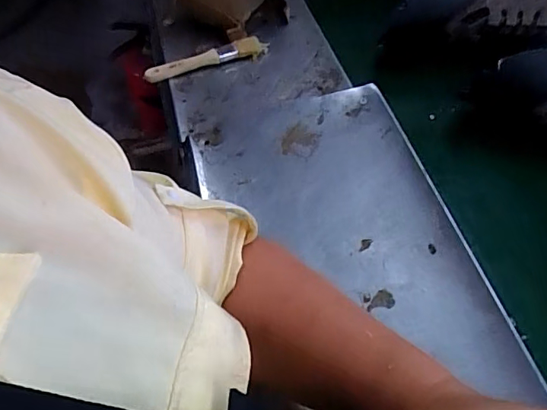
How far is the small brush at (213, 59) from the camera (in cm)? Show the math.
Edge pixels: (143, 76), (267, 43)
Physical size across the line of sight ≈ 17.7 cm
Apparent size = √((267 − 143)² + (76 − 43)²) = 128 px
Focal length ≈ 490 px
Distance from the camera = focal length × physical size / apparent size = 490 × 17.7 / 128 = 67.8 cm
